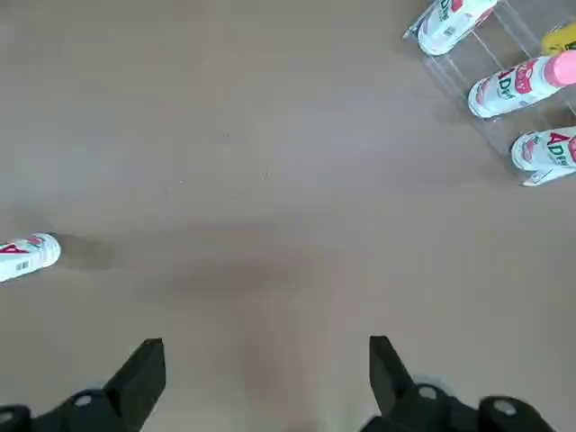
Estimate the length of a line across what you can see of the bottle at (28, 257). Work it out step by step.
True size ~ 6.0 cm
Edge pixels: (22, 238), (33, 271)
Size in the image = sqrt((33 - 22)**2 + (271 - 238)**2) = 35 px
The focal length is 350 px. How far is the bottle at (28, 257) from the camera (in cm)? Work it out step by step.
Distance from the camera = focal length * true size / size in the image = 350 * 6.0 / 35 = 60.0 cm
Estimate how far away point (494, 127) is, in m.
0.608
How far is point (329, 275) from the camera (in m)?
0.661
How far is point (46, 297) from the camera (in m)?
0.695
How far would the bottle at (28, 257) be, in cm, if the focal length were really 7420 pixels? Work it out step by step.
Distance from the camera = focal length * true size / size in the image = 7420 * 6.0 / 35 = 1272.0 cm
